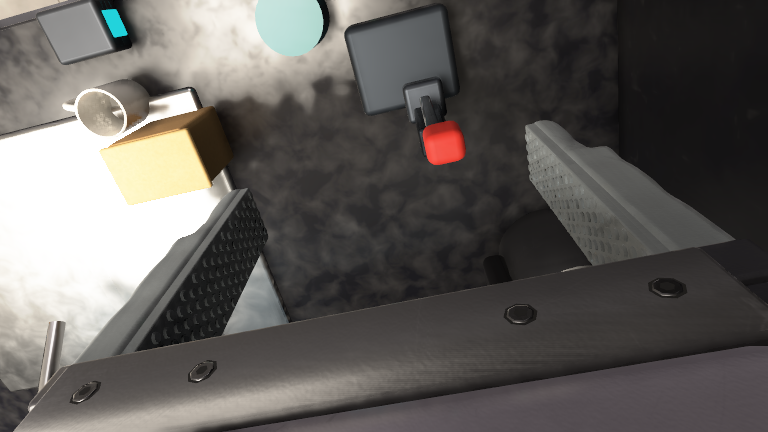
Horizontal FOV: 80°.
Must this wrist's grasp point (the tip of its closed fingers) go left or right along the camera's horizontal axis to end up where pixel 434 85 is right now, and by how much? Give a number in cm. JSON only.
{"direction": "right", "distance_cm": 7.3}

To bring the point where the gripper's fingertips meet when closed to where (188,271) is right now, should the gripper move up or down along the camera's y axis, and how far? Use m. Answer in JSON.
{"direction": "down", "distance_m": 0.029}

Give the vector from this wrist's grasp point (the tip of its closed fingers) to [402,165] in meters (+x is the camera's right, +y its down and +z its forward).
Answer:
(0.032, -0.081, 0.670)

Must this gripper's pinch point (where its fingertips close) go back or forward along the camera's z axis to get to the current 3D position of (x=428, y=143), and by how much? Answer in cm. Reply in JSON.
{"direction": "forward", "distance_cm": 27.0}

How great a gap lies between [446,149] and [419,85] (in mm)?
257

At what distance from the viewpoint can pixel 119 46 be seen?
2.370ft

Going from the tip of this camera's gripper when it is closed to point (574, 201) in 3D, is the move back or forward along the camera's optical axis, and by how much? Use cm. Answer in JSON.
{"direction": "back", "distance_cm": 5.5}

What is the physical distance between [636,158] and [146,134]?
2.598 ft

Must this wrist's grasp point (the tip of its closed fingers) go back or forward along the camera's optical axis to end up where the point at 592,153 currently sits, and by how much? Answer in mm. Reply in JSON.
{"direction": "back", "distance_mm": 50}

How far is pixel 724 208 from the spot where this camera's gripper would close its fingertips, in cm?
56.6

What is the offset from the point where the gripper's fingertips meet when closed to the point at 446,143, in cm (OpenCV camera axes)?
(6.0, -5.9, 26.7)

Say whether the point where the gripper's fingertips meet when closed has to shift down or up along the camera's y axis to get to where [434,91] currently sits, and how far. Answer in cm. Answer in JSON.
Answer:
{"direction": "up", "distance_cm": 17.2}

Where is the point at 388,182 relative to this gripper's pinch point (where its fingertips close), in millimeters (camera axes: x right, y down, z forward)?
(6, -51, 686)

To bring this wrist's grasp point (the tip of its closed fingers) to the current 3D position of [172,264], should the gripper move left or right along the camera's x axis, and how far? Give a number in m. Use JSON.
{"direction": "left", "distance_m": 0.065}

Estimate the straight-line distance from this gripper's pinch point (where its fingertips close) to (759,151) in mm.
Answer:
502

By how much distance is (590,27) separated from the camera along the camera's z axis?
74.5 cm

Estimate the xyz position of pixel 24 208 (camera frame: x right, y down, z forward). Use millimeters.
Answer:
(-697, -15, 887)

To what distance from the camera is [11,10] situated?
5.153 ft

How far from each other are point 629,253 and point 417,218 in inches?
31.74

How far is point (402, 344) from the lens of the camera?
6.8 centimetres
